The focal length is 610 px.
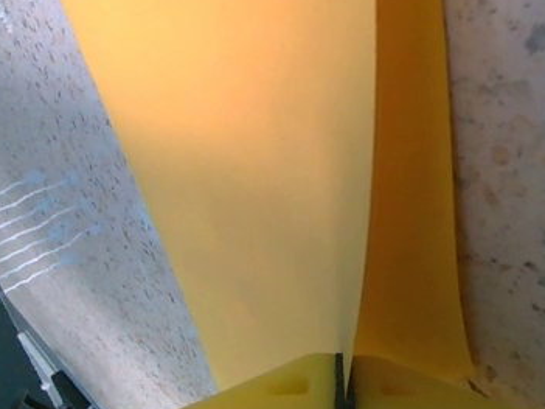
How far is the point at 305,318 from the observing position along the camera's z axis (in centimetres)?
11.8

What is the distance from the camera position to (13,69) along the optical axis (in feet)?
0.72

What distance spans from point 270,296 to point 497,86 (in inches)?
2.98

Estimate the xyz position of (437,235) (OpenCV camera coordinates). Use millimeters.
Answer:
(21, 4, 77)

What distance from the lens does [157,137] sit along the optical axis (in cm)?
13.4

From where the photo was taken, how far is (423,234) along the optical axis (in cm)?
7.8

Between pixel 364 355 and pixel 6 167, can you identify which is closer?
pixel 364 355

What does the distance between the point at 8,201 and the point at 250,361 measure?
26.3 centimetres

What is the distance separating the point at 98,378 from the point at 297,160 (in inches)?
13.64

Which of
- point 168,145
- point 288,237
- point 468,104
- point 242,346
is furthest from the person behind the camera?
point 242,346

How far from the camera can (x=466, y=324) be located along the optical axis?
83 mm

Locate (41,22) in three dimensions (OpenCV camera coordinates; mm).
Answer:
(-63, -50, 169)

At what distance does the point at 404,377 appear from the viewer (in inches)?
3.15

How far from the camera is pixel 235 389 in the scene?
7.9 cm

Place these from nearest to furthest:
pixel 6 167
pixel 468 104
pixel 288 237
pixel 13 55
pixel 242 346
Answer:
pixel 468 104
pixel 288 237
pixel 242 346
pixel 13 55
pixel 6 167

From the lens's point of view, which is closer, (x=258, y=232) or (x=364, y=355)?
(x=364, y=355)

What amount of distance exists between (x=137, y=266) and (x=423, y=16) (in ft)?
0.53

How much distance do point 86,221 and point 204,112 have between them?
0.450 feet

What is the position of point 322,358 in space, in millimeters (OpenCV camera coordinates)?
(7, 22, 87)

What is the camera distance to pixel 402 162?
73mm

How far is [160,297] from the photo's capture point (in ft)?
0.66

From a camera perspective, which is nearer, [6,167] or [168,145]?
[168,145]

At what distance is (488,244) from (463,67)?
23 millimetres
